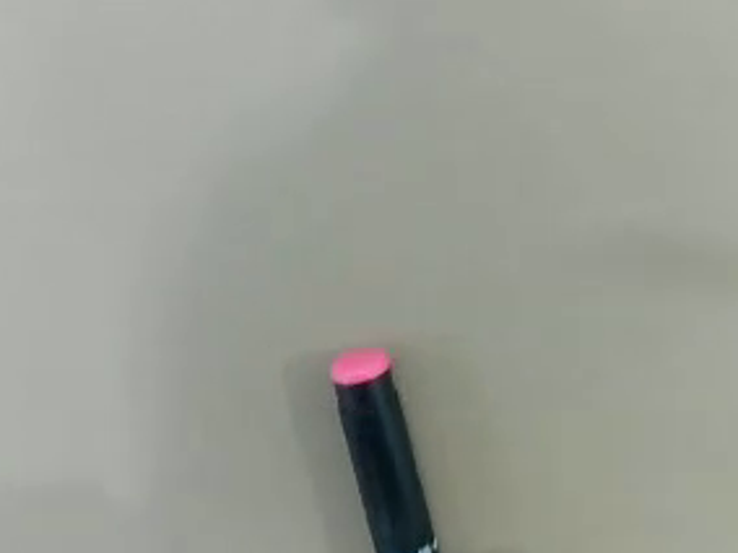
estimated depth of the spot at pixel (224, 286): 15 centimeters
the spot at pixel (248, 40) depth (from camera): 14 centimeters
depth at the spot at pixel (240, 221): 14 centimeters
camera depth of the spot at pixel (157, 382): 15 centimeters
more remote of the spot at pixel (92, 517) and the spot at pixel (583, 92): The spot at pixel (92, 517)
